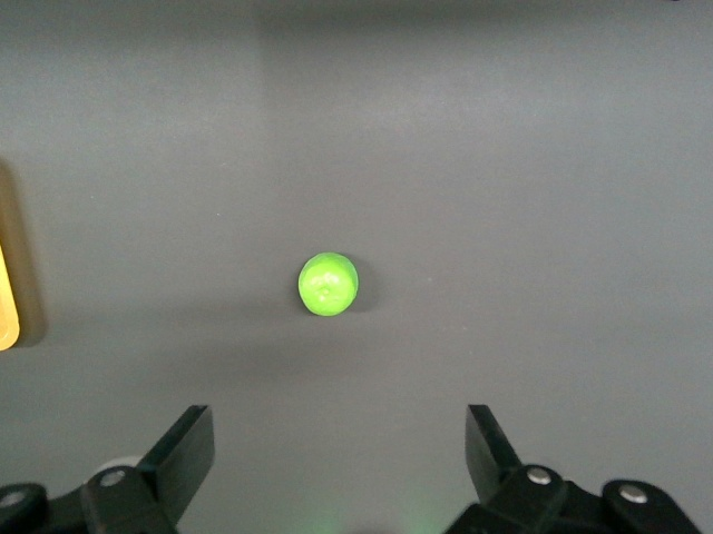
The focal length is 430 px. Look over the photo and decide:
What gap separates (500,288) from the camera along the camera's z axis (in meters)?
0.586

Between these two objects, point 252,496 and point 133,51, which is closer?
point 133,51

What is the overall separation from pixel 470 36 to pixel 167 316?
0.534 metres

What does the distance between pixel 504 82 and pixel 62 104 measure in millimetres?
546

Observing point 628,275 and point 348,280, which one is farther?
point 628,275

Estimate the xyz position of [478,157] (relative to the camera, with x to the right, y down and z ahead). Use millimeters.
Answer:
(151, -142, 547)

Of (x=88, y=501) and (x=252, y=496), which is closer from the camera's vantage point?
(x=88, y=501)

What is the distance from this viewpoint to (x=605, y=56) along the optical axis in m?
0.520

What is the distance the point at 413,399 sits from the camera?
0.624m

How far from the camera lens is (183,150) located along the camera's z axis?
0.543 meters

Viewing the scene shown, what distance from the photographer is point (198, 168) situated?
548mm

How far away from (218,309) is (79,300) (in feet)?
0.630

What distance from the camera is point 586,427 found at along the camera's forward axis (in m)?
0.635

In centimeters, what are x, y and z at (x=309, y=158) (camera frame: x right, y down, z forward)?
(-6.4, -14.0, 54.6)

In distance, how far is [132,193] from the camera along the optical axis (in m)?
0.555

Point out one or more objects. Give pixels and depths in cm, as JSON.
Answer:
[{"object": "apple", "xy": [330, 284], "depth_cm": 52.3}]

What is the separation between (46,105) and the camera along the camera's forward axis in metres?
0.530

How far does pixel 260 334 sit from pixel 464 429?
330 mm
